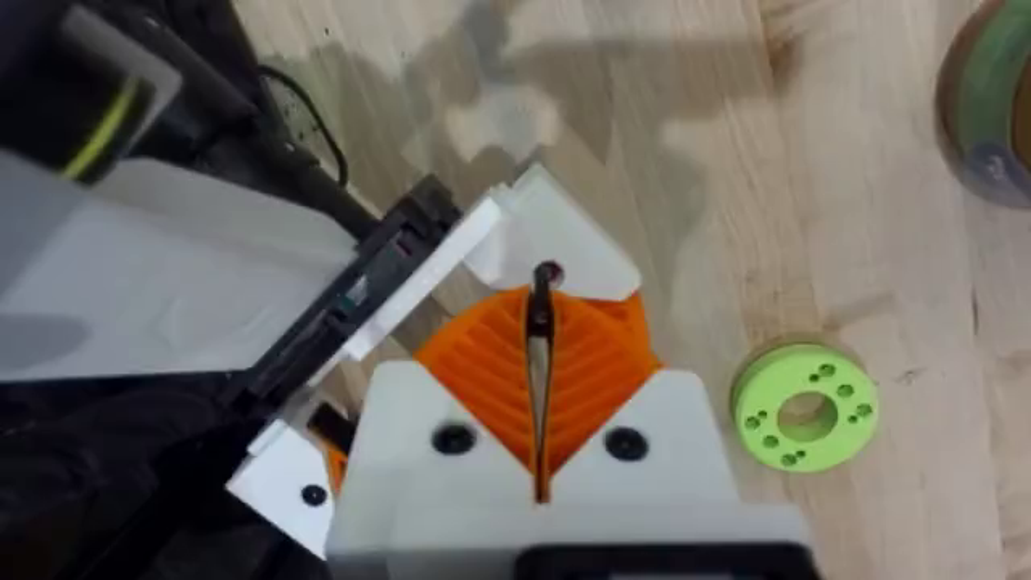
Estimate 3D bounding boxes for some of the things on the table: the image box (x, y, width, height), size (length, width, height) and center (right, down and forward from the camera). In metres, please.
green round plastic disc: [733, 343, 147, 129]; [0.092, 0.086, 0.020]; [0.190, 0.077, 0.390] m

